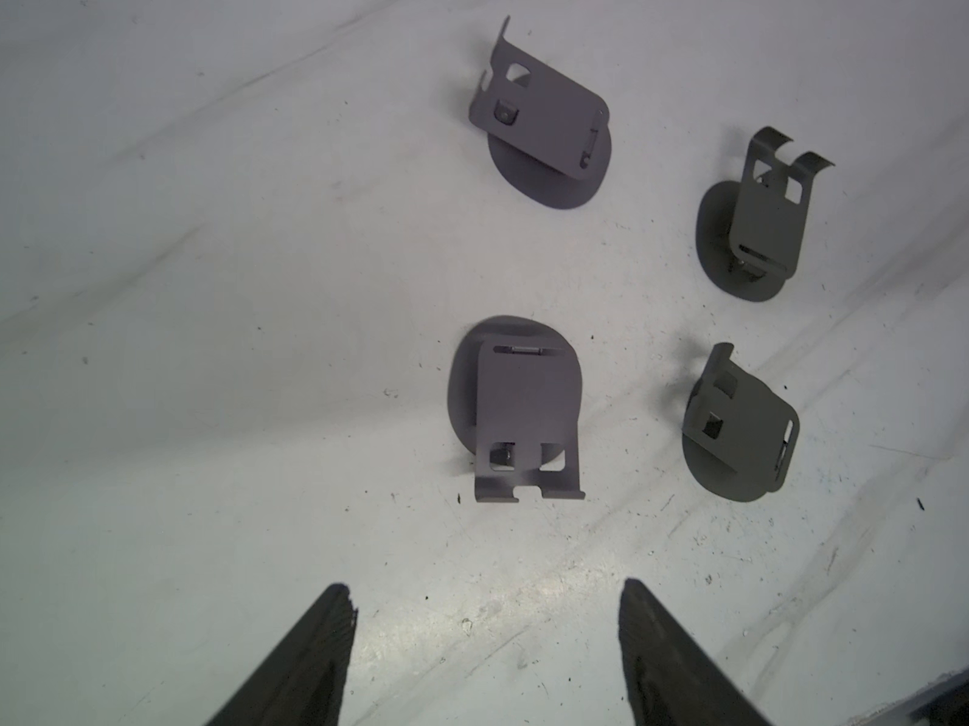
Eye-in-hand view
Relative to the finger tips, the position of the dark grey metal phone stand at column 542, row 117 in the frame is higher.
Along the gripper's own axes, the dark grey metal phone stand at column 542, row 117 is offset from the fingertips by 44 mm to the right, 102 mm up and 218 mm forward.
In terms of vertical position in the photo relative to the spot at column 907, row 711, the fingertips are further up.
